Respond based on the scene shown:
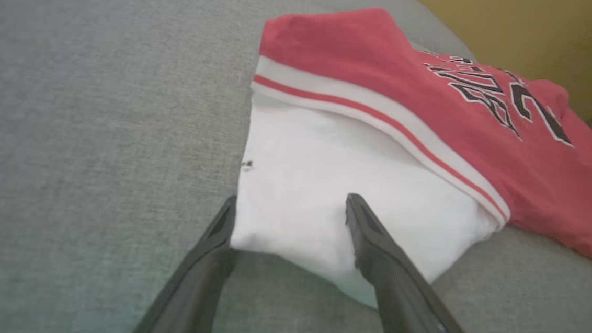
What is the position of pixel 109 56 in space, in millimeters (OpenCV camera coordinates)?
(-92, -55, 126)

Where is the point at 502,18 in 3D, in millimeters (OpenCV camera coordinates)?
(564, -406, 701)

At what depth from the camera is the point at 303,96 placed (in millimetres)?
147

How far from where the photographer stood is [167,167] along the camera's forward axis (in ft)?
0.332

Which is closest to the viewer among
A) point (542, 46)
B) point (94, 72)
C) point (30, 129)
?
point (30, 129)

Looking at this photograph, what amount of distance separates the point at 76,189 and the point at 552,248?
0.265m

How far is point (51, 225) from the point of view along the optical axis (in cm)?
7.7

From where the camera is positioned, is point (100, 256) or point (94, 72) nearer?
point (100, 256)

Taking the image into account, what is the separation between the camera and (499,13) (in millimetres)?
713

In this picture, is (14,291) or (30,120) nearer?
(14,291)

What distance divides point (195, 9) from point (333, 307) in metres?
0.206

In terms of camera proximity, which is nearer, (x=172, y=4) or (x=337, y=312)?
(x=337, y=312)

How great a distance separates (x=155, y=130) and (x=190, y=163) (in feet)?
0.072

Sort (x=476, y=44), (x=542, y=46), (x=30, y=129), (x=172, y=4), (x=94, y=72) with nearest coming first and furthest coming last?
(x=30, y=129), (x=94, y=72), (x=172, y=4), (x=542, y=46), (x=476, y=44)

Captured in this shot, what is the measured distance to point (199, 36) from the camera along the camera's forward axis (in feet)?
0.532

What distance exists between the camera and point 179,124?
0.115 metres

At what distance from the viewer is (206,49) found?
0.156m

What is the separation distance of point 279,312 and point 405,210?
0.237 ft

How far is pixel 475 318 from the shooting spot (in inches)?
4.39

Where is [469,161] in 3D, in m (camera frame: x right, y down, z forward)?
(0.108, -0.003, 0.159)

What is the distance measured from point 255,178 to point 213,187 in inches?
0.70

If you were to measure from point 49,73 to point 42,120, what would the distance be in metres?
0.028

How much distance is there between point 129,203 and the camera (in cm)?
8.9
